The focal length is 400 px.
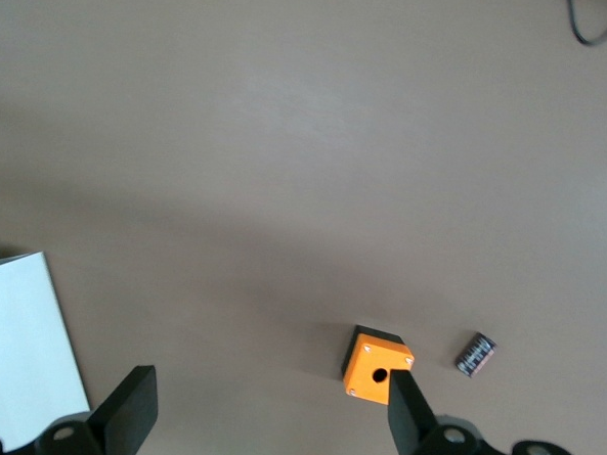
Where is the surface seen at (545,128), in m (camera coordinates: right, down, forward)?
(0.330, -0.136, 0.541)

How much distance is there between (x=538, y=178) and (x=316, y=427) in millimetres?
492

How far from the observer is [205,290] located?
56.3 cm

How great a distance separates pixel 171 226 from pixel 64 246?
0.500 ft

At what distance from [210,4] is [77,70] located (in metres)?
0.19

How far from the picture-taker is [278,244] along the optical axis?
0.56 metres

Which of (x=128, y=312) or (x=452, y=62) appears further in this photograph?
(x=128, y=312)

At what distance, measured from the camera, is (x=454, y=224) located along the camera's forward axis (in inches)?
22.00

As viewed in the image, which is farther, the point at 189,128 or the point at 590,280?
the point at 590,280

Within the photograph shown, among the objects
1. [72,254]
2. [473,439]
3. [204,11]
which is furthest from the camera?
[72,254]

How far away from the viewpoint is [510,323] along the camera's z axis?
1.925 ft

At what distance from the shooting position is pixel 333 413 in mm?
601

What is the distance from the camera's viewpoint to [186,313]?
1.861 ft

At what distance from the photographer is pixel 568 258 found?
573 mm

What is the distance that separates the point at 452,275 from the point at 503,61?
297mm

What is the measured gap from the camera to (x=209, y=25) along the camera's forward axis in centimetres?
50.5

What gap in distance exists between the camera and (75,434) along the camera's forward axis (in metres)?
0.11

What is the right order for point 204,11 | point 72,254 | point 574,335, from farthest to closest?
point 574,335
point 72,254
point 204,11

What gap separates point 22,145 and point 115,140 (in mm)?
124

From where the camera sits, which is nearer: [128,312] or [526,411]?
[128,312]

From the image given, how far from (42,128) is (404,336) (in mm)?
579

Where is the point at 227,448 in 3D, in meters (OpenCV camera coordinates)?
(-0.118, 0.344, 0.606)

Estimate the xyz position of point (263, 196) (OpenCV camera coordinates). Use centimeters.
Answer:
(-5.5, -4.2, 54.3)
